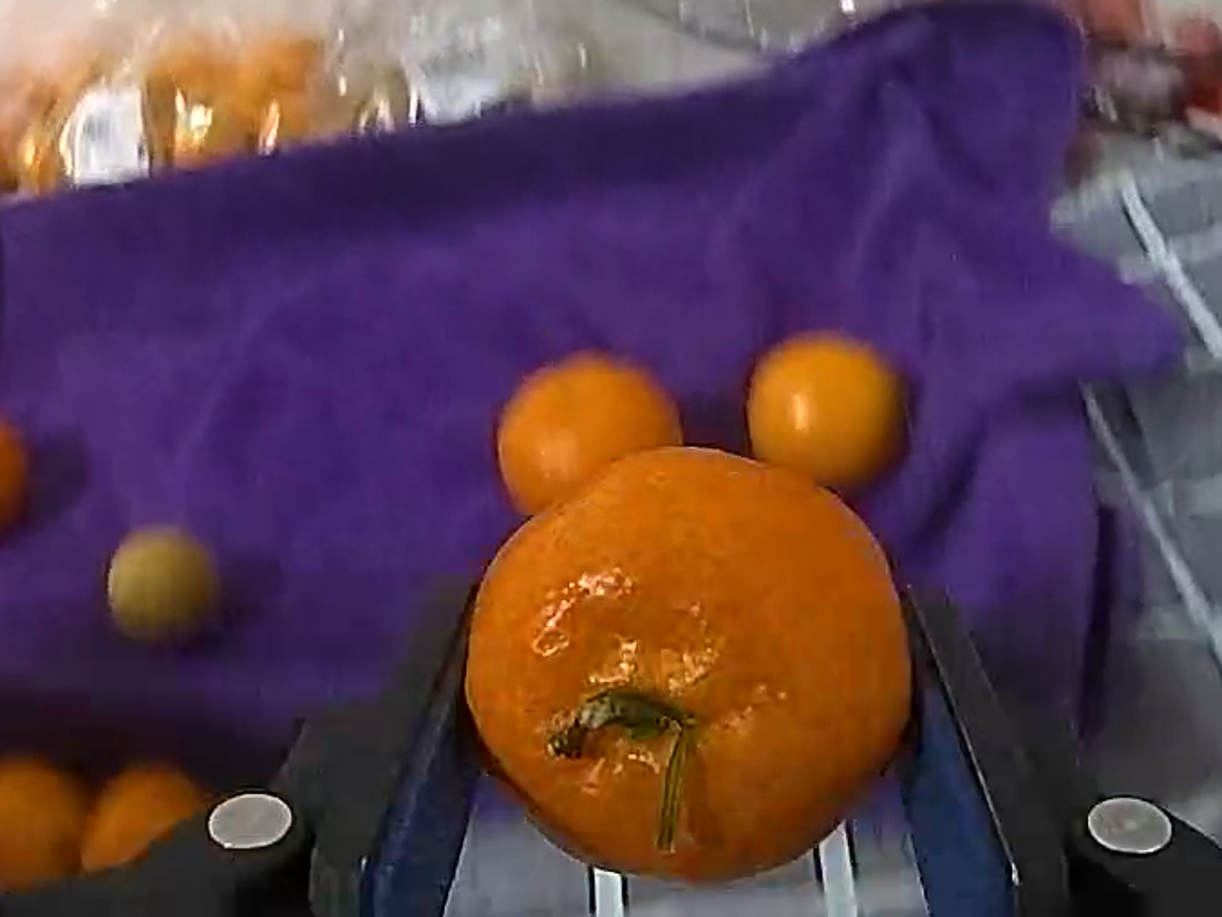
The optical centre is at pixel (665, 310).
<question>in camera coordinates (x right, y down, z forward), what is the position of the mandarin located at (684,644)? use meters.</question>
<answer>(-0.001, 0.026, 0.090)</answer>
